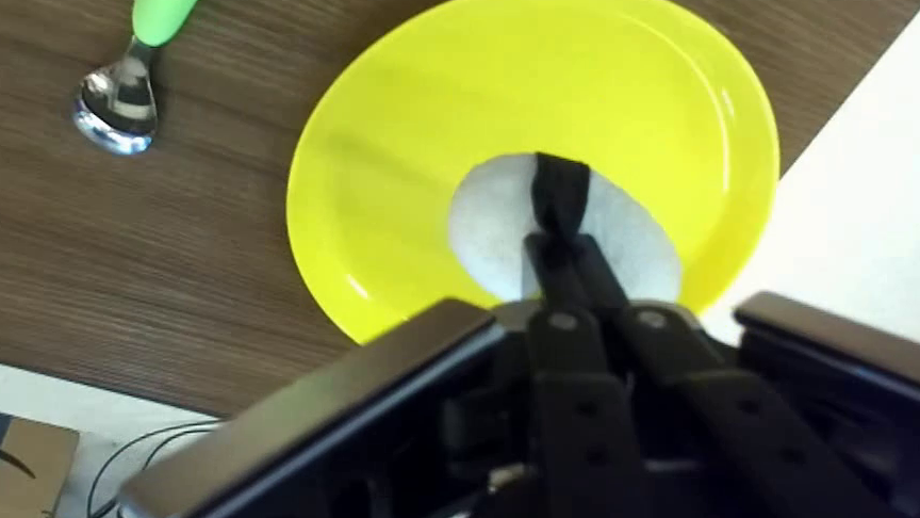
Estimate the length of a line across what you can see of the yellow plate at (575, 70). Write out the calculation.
Actual size ≈ 17.8 cm
Edges: (290, 176), (776, 131)
Apparent size = sqrt((776 - 290)^2 + (176 - 131)^2) = 488 px
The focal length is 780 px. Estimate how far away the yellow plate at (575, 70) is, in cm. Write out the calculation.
Depth = focal length * actual size / apparent size = 780 * 17.8 / 488 = 28.5 cm
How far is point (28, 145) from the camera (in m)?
0.29
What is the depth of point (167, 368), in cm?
35.3
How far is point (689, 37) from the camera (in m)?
0.27
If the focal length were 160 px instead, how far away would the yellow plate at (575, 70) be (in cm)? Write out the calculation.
Depth = focal length * actual size / apparent size = 160 * 17.8 / 488 = 5.8 cm
